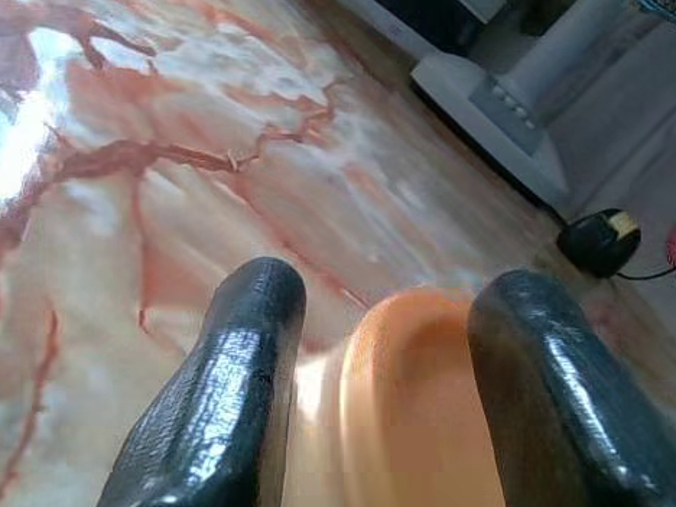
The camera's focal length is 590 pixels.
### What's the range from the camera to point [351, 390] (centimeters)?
Its depth is about 10.7 centimeters.

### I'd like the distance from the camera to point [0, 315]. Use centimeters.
Roughly 15.3 centimeters.

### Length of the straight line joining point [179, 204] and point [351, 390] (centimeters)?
Around 15.3 centimeters, point to point.

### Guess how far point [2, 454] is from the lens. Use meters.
Roughly 0.131 meters.

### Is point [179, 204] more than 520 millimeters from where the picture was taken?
no

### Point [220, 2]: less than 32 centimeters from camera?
no

